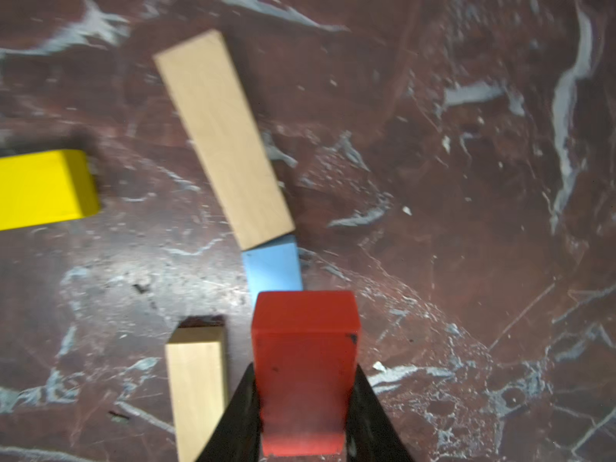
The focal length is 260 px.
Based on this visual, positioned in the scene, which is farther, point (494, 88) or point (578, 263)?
point (578, 263)

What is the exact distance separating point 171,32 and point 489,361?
0.886ft

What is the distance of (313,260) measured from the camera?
155mm

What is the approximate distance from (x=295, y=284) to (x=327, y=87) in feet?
0.319

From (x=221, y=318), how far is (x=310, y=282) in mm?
58

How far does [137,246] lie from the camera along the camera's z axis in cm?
14.1

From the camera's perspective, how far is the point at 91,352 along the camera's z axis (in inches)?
6.03

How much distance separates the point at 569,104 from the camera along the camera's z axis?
15.0cm

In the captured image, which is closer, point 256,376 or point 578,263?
point 256,376

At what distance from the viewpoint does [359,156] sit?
0.144 meters

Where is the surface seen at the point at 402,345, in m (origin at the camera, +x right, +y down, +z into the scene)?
(0.063, 0.072, 0.178)

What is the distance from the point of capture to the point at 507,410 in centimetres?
20.5

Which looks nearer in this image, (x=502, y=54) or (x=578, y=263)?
(x=502, y=54)

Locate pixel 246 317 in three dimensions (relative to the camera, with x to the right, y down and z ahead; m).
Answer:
(-0.038, 0.049, 0.159)

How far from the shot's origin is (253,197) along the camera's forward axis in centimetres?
12.8

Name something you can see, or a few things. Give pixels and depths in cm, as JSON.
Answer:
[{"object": "held red block", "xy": [303, 340], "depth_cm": 7.1}]

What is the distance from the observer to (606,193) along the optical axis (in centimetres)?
16.8

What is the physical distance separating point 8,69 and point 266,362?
169 millimetres
